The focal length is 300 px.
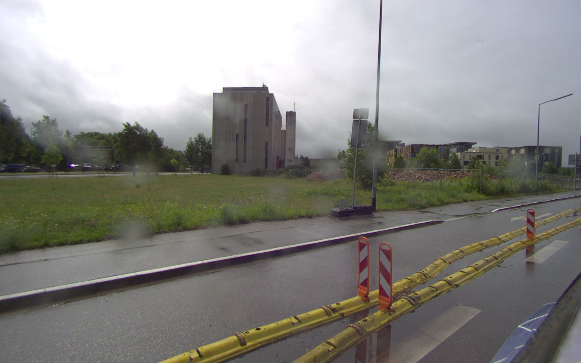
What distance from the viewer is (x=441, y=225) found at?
915 centimetres

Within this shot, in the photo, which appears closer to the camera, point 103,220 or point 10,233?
point 10,233

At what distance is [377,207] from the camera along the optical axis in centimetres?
1179

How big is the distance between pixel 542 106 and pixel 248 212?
32777mm

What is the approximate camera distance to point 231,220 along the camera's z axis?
789cm

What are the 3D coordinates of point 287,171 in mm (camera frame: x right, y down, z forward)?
(108, -1516, 66783)

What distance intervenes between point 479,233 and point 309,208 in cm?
482

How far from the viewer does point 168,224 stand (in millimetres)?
7133

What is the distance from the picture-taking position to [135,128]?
58210 millimetres

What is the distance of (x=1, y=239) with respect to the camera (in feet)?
16.3

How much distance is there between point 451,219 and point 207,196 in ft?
38.5

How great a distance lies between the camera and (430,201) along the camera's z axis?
48.9ft

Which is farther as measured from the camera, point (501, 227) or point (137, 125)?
point (137, 125)

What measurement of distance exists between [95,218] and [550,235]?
11.4 meters

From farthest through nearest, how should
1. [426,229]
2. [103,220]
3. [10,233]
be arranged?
[426,229] > [103,220] > [10,233]

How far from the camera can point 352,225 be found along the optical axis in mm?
8301

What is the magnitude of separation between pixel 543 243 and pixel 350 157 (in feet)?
54.7

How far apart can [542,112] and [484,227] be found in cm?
2764

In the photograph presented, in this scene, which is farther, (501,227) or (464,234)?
(501,227)

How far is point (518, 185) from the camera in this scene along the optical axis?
26.0 m

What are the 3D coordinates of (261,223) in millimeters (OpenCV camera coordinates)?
(-676, 1174, 8155)

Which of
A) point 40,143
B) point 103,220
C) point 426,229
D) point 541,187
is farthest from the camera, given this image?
point 40,143

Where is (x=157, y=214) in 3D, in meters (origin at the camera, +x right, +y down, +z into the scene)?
(-3.40, 0.93, 7.92)
